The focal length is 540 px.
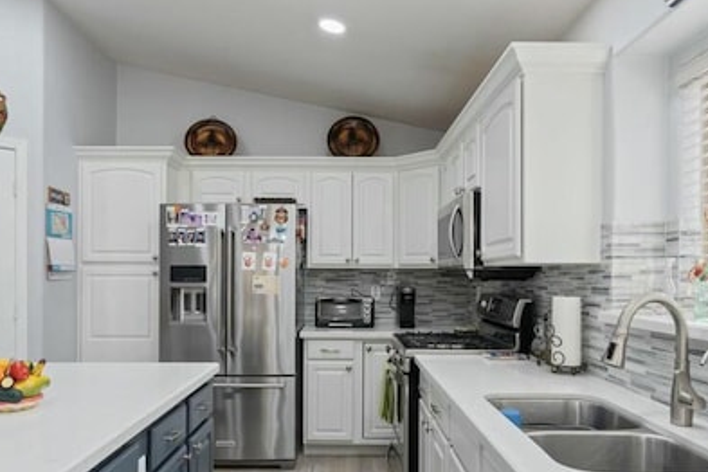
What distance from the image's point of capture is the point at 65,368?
2205 mm

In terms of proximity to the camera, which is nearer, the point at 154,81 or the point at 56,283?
the point at 56,283

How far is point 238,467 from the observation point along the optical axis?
367cm

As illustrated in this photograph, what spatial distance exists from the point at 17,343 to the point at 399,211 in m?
2.75

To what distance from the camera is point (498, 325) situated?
3175mm

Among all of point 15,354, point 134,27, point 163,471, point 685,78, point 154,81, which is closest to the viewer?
point 163,471

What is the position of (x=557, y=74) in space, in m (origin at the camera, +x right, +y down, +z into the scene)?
(0.79, -0.62, 2.20)

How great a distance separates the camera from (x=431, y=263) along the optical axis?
4.13 m

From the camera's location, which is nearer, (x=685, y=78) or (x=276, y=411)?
(x=685, y=78)

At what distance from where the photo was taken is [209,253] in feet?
12.3

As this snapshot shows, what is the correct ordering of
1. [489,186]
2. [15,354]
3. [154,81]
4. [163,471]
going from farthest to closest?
[154,81] > [15,354] > [489,186] > [163,471]

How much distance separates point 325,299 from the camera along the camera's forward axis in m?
4.30

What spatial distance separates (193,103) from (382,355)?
2.67 meters

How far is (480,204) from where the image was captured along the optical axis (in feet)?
9.22

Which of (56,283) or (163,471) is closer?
(163,471)

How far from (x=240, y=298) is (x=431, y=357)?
1.60 m

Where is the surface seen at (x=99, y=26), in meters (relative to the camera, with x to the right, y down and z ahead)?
(-1.78, -1.45, 3.91)

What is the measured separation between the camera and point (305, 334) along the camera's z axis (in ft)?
12.9

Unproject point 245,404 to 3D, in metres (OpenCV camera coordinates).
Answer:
(-0.75, 1.17, 3.67)

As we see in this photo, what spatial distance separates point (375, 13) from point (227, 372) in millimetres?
2426

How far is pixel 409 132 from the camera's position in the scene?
478 centimetres

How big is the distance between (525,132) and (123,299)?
2978 mm

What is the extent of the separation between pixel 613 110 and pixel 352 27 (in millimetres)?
1539
